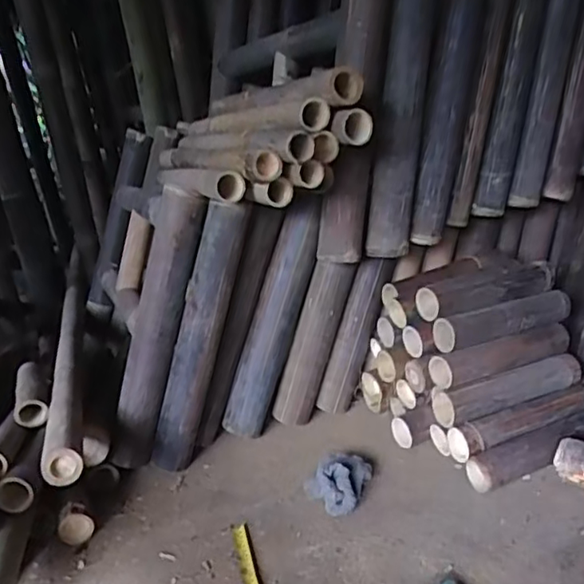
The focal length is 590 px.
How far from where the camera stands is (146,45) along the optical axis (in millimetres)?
1695

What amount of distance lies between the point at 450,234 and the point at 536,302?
0.637 feet

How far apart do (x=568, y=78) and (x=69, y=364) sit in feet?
3.416

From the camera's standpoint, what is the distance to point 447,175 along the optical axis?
3.421 ft

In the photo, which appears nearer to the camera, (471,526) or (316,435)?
(471,526)

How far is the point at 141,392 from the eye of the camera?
1.013 metres

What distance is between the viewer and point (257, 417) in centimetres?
108.3

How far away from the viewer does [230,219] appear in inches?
37.65

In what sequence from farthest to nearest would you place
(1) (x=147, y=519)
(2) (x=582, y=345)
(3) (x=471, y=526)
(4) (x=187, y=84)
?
(4) (x=187, y=84) > (2) (x=582, y=345) > (1) (x=147, y=519) > (3) (x=471, y=526)

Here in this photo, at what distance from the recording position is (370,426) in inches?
43.74

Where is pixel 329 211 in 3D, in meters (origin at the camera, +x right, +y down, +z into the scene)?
(0.060, -0.130, 0.950)

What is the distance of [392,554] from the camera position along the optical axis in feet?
2.664

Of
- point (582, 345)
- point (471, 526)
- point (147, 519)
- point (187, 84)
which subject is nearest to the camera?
point (471, 526)

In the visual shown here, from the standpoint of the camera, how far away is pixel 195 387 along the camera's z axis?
102.6 cm

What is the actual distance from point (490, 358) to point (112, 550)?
664mm

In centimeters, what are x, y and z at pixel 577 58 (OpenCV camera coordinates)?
(49.9, -40.8, 103.4)

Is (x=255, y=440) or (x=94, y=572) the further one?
(x=255, y=440)

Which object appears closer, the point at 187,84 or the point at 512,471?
the point at 512,471

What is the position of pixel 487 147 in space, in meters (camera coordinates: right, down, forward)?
(0.351, -0.261, 1.063)

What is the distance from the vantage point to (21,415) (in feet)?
3.164

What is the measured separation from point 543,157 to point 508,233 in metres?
0.153

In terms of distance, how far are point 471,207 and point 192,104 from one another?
1.016 metres

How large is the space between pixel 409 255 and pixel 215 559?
0.590m
